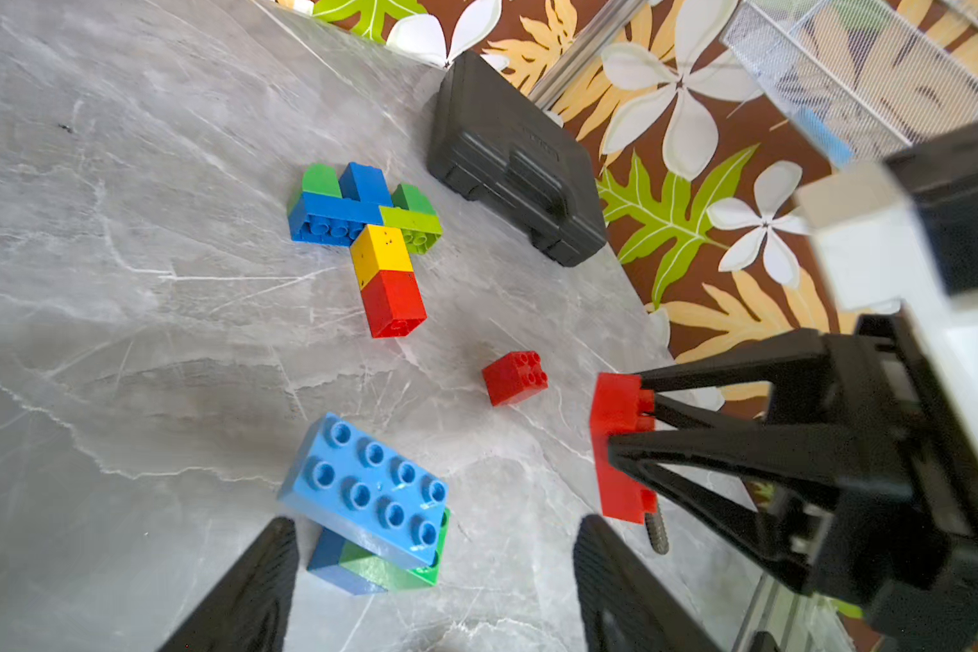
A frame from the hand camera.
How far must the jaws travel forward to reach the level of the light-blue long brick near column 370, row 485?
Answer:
5.8cm.
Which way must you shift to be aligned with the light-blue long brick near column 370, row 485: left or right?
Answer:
Left.
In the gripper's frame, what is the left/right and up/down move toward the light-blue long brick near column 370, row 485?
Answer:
Left: 2.5cm, down: 5.0cm.
